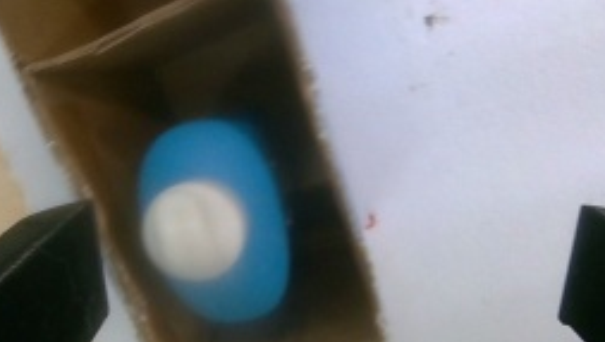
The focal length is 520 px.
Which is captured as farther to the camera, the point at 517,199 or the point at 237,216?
the point at 517,199

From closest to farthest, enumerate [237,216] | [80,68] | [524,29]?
[237,216], [80,68], [524,29]

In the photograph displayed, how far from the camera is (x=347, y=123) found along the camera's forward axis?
1.151 feet

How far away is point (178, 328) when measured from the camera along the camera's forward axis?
0.721ft

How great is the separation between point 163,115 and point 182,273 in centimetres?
17.5

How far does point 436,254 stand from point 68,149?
26.0 centimetres

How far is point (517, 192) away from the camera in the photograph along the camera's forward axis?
0.36 m

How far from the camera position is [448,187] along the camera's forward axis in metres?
0.36

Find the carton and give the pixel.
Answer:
(132, 75)

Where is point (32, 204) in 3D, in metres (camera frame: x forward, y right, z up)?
(0.367, -0.196, -0.024)

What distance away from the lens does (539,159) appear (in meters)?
0.35

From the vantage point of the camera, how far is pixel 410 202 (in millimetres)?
359

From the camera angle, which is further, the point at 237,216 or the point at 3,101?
the point at 3,101

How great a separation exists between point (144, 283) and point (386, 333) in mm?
223

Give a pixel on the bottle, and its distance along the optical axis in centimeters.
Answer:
(240, 273), 17.4 centimeters

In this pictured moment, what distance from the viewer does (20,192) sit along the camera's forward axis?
0.38 m

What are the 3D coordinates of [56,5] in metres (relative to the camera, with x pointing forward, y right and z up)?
(0.240, -0.114, 0.076)

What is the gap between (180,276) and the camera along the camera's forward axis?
0.17 m

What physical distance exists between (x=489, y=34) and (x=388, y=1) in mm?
67
